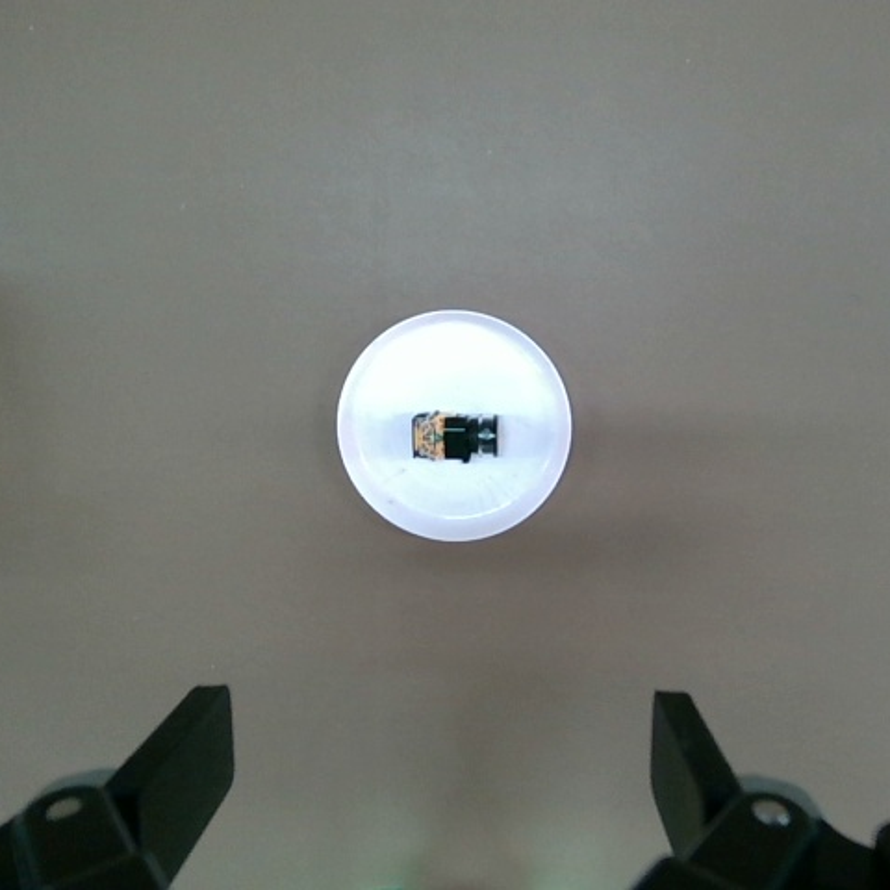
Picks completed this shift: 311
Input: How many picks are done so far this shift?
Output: 311 picks
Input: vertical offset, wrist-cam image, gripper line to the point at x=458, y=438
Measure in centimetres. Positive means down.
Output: -2.1
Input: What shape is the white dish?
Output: The white dish is round.
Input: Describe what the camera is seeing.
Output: A small black and orange-patterned part sits on a round white dish on a plain grey-brown surface, with two black gripper fingers at the bottom corners.
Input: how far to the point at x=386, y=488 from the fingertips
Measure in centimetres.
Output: 43.7
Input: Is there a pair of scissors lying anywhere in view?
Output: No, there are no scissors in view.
